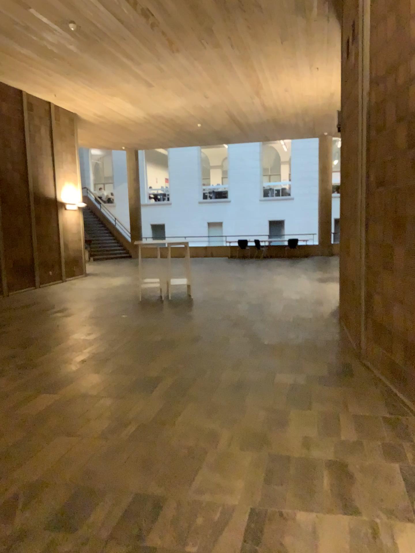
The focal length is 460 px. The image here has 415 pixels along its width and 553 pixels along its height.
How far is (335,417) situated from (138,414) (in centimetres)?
157

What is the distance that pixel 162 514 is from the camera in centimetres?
249

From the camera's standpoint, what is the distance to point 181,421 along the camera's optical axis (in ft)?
11.9

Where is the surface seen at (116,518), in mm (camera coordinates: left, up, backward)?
(488, -1299, -2465)

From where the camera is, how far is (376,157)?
4242 mm

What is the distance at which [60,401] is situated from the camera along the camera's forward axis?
4078 mm

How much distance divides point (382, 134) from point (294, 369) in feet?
7.97

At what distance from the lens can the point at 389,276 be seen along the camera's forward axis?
13.6ft

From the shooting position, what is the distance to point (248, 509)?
252 centimetres

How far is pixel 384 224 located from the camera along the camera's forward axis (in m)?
4.22

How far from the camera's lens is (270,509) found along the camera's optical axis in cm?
251

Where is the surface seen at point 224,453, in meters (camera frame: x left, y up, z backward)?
(-0.11, -1.20, -3.11)

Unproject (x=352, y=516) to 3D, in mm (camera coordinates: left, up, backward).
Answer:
(-756, -1269, -2430)

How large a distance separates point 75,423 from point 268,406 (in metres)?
1.57

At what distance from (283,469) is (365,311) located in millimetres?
2362

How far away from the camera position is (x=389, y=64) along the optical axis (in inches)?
153

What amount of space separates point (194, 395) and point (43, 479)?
5.16 feet
